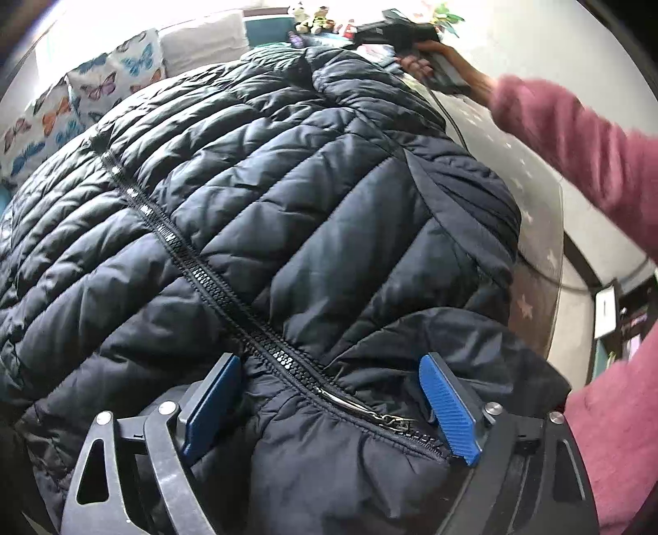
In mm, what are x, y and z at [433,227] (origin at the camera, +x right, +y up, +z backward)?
(61, 35, -139)

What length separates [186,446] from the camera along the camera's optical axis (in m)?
0.06

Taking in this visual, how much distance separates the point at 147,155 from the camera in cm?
16.2

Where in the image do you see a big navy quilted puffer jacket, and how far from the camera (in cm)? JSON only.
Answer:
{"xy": [287, 214], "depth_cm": 14.0}

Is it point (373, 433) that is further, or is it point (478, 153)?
point (478, 153)

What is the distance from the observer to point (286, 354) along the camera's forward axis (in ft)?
0.38

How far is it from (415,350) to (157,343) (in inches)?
4.89

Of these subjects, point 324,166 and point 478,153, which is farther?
point 478,153

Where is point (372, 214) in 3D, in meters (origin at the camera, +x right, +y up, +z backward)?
(0.025, 0.041, -0.140)

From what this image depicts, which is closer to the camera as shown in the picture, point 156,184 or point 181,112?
point 156,184

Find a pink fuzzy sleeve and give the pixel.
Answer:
(576, 136)

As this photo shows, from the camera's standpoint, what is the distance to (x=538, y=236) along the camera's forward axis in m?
0.22

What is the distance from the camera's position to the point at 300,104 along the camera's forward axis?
200mm

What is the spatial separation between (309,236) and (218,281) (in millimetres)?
55

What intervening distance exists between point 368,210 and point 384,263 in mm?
33

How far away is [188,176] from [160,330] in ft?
0.38

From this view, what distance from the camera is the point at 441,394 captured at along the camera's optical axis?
0.09m

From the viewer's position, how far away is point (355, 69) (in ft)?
0.65

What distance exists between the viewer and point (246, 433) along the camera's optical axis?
9.6cm
